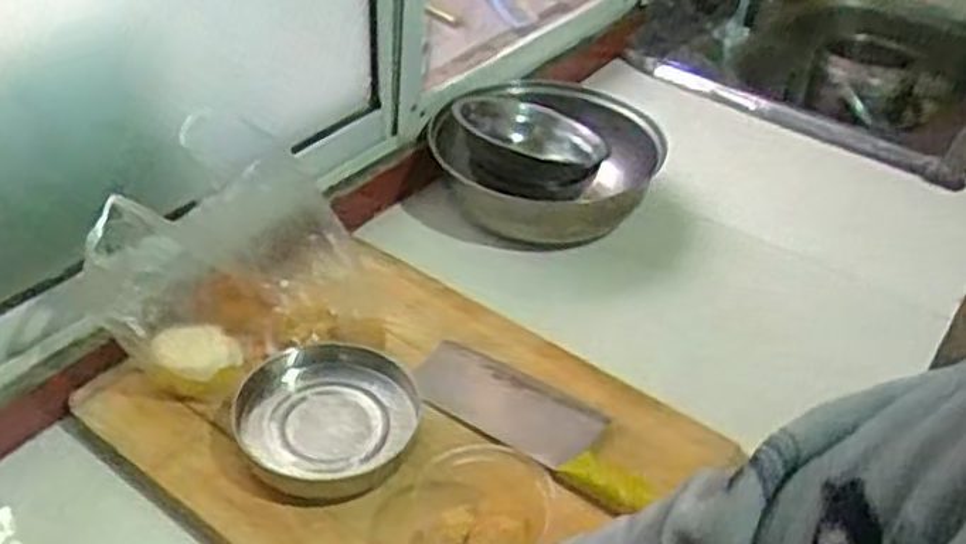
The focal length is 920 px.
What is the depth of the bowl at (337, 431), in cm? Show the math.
Endpoints: (231, 421), (420, 421)
Actual size: about 15.7 cm
Apparent size = 420 - 231 = 189 px
Depth = focal length * actual size / apparent size = 920 * 15.7 / 189 = 76.4 cm
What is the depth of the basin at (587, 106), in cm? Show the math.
Endpoints: (427, 145), (668, 145)
Actual size: about 29.3 cm
Apparent size = 668 - 427 = 241 px
Depth = focal length * actual size / apparent size = 920 * 29.3 / 241 = 111.9 cm
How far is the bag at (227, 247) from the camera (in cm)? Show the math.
Endpoints: (178, 139), (354, 314)
Actual size: about 21.1 cm
Apparent size = sqrt((354 - 178)^2 + (314 - 139)^2) = 248 px
Depth = focal length * actual size / apparent size = 920 * 21.1 / 248 = 78.3 cm
